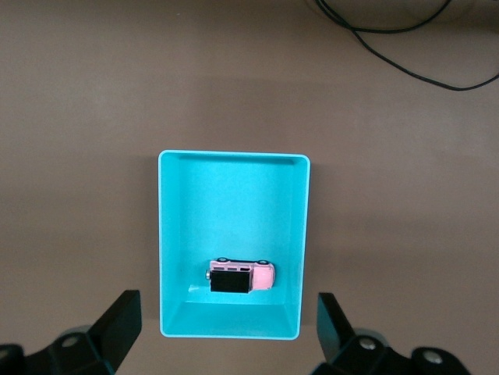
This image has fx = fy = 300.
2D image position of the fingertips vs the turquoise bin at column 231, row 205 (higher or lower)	lower
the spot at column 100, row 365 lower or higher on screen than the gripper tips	lower
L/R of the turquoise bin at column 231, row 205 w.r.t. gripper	left
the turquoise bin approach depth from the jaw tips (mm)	425
